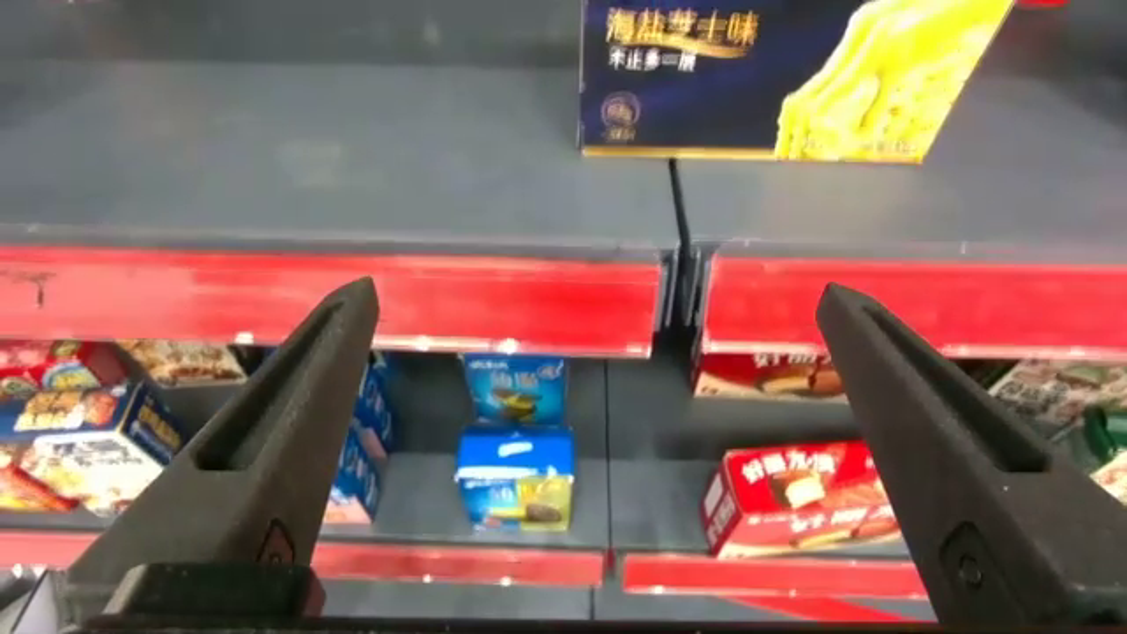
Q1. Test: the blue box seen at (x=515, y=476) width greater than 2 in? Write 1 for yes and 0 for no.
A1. 1

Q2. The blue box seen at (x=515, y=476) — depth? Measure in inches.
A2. 18.4 in

